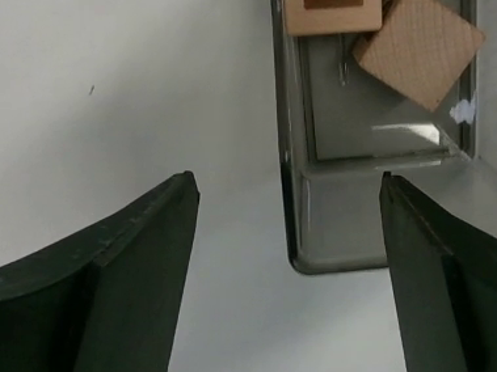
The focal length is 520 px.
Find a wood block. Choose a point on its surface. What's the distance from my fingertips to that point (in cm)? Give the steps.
Where the fingertips would meet: pixel (285, 185), depth ≈ 14.9 cm
Wood block: pixel (425, 45), depth ≈ 16.1 cm
Ahead = object depth − fingertip depth = 16.1 − 14.9 = 1.2 cm
Right of the fingertips ≈ 4.3 cm
Down from the fingertips ≈ -4.2 cm
Distance = √(ahead² + right² + down²) = √(1.2² + 4.3² + (-4.2)²) = 6.1 cm
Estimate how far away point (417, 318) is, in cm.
10.0
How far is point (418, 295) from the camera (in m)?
0.099
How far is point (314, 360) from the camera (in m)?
0.230
